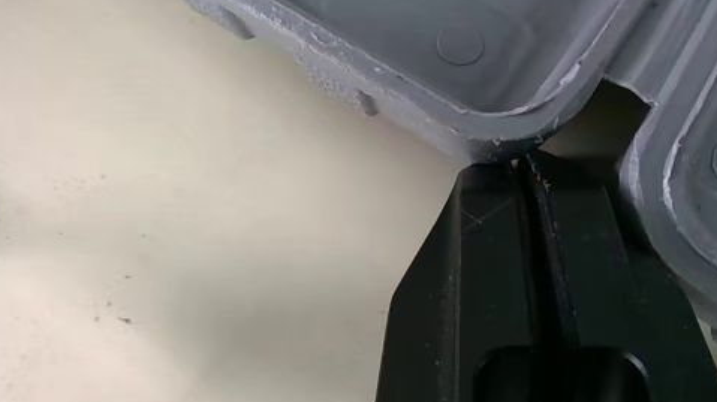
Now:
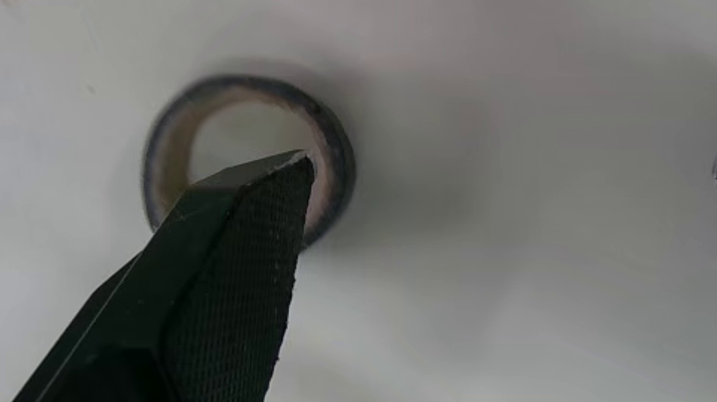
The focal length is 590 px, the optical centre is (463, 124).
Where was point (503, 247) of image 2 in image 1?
out of view
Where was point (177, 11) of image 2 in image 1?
out of view
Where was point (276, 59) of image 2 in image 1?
out of view
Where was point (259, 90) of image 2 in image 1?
out of view
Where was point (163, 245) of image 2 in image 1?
on the gripper
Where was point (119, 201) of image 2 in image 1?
out of view
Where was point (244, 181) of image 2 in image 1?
on the gripper
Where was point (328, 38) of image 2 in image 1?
out of view
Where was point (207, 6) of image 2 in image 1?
out of view
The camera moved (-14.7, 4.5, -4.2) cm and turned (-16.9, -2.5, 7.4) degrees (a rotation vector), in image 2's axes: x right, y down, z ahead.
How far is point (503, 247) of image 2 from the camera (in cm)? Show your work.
Same point in image 1: out of view, so can't triangulate
Depth ≈ 12.9 cm
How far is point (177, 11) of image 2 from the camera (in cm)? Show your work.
Same point in image 1: out of view, so can't triangulate
Depth ≈ 12.9 cm
